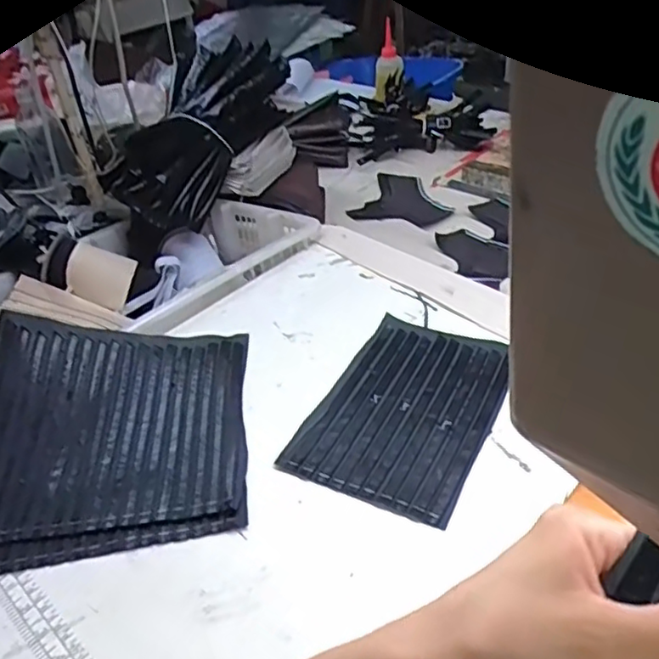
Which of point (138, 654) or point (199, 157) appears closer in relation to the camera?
point (138, 654)

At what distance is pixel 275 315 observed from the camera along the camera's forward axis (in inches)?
26.34

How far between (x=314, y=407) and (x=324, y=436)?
0.044 metres

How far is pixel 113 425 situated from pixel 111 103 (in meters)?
0.794

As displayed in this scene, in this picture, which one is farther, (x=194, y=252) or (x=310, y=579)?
(x=194, y=252)

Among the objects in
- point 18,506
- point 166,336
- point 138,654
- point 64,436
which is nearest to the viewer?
point 138,654

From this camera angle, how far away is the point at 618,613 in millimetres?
217

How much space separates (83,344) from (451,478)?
0.353 meters

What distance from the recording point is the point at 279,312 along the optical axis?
26.45 inches

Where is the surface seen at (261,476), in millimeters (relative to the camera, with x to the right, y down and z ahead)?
(-54, 117, 515)

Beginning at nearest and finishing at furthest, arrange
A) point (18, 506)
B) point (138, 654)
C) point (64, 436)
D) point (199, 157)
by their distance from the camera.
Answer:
point (138, 654), point (18, 506), point (64, 436), point (199, 157)

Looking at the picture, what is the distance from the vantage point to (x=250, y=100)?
86.5 centimetres

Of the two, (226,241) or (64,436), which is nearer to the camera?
(64,436)

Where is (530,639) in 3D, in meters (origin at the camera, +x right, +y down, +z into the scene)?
(0.067, 0.103, 0.217)

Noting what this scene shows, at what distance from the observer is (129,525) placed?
489 millimetres

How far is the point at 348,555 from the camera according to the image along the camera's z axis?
0.461m

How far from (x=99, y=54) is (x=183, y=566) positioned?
1024 millimetres

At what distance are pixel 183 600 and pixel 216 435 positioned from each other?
14.3cm

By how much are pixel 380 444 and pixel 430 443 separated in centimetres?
4.2

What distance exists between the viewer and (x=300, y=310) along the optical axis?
26.58 inches

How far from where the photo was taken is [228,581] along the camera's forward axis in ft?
1.487

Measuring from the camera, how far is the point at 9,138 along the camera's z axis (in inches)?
36.99

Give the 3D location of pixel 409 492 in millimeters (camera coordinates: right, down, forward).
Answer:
(61, 124, 492)
